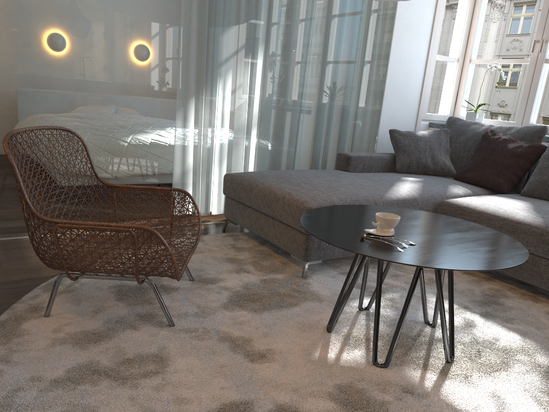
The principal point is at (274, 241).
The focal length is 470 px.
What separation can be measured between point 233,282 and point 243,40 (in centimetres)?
173

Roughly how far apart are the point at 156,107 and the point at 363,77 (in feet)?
5.69

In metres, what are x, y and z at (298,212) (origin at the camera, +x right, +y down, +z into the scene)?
(0.13, -0.15, 2.47)

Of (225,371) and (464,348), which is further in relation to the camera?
(464,348)

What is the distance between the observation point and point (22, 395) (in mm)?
1422

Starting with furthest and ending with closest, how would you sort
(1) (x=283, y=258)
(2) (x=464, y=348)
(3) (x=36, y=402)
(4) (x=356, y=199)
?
(1) (x=283, y=258) → (4) (x=356, y=199) → (2) (x=464, y=348) → (3) (x=36, y=402)

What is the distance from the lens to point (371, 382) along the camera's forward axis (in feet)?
5.39

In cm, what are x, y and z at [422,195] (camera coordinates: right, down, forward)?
(91, -29, 292)

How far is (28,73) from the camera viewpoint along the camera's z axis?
256 cm

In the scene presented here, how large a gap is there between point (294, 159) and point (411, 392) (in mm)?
2382

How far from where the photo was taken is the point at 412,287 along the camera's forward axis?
1703 mm

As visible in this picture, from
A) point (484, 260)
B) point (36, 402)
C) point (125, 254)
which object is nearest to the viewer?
point (36, 402)

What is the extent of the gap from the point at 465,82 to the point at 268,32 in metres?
2.13

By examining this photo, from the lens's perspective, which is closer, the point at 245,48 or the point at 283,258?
the point at 283,258

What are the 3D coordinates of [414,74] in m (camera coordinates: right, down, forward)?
(1.21, -1.44, 4.09)

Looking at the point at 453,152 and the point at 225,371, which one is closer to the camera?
the point at 225,371

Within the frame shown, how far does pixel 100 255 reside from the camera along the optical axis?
2095 millimetres

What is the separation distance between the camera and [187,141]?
10.4 ft

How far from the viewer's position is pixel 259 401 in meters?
1.49

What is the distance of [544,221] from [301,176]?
1.41m

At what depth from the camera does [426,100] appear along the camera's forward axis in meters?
4.25

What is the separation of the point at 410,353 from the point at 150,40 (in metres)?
2.30

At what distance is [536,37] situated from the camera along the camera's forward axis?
12.5 ft
